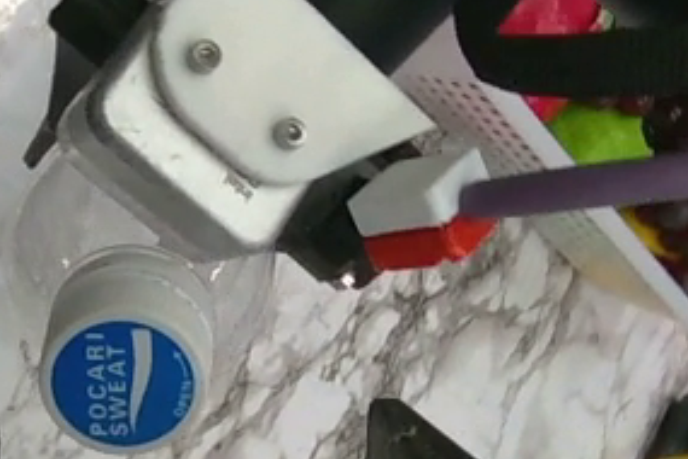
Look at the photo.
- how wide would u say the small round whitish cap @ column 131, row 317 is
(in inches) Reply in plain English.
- The true width of the small round whitish cap @ column 131, row 317 is 1.1 in.
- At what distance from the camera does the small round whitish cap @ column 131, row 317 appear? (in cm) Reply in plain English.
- The range from the camera to the small round whitish cap @ column 131, row 317 is 16.0 cm.
